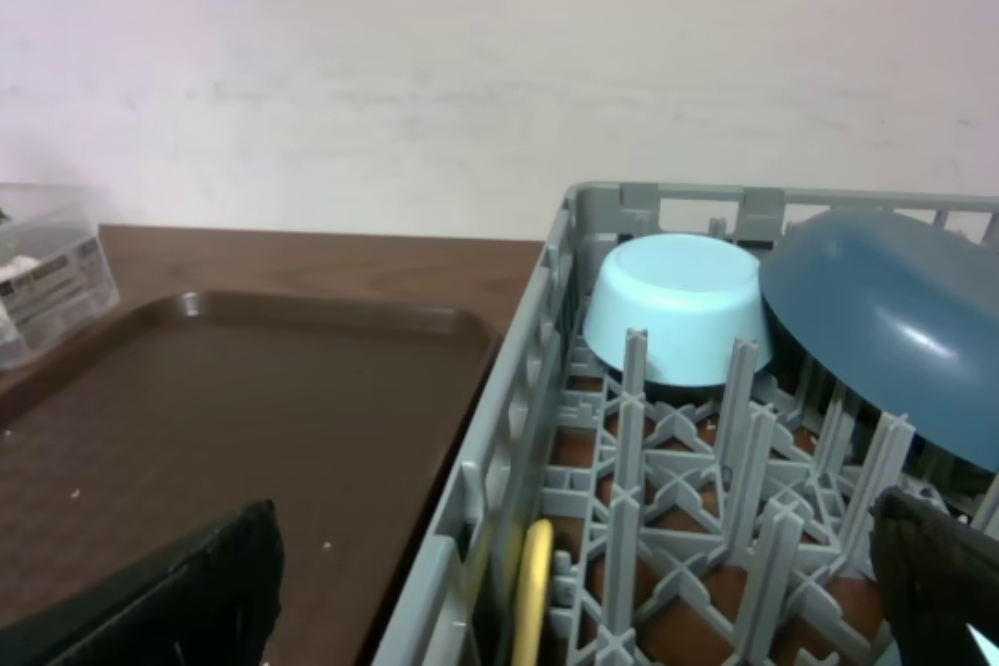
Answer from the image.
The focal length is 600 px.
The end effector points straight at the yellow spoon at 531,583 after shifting 1.4 centimetres to the left and 12.4 centimetres down.
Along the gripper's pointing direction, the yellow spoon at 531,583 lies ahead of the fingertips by 10.7 centimetres.
